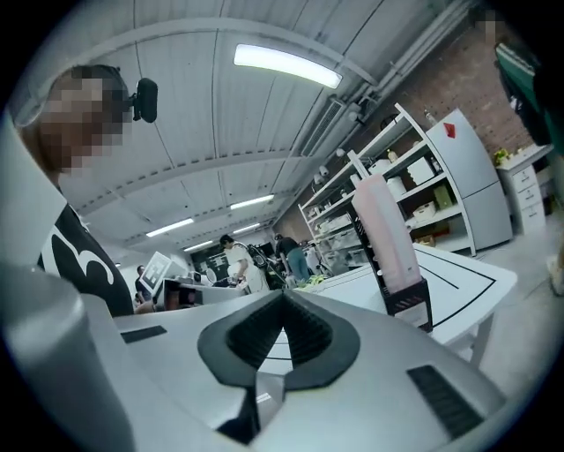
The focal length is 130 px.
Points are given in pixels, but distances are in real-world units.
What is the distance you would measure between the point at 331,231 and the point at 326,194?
949 millimetres

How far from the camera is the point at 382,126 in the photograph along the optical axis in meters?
1.322

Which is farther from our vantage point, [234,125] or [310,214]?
[310,214]

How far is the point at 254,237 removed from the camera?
19.462 feet

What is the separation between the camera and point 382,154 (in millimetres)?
1952

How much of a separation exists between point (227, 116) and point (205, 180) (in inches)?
57.55

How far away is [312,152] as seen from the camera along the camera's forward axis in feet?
8.564

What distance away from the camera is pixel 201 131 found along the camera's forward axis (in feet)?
4.933

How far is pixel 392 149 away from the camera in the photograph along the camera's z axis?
1.759m

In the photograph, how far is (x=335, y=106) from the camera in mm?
1659

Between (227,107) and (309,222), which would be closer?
(227,107)

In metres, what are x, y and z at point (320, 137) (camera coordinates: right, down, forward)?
(0.721, -1.654, 2.226)

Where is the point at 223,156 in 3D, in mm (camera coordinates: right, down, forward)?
(-1085, -1236, 2175)

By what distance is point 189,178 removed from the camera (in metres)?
2.238

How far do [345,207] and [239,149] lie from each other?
2.687 m

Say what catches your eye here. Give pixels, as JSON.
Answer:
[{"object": "folder", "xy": [383, 230]}, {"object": "holder", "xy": [410, 303]}]

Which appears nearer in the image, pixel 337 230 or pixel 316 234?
pixel 337 230

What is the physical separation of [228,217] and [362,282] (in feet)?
16.318
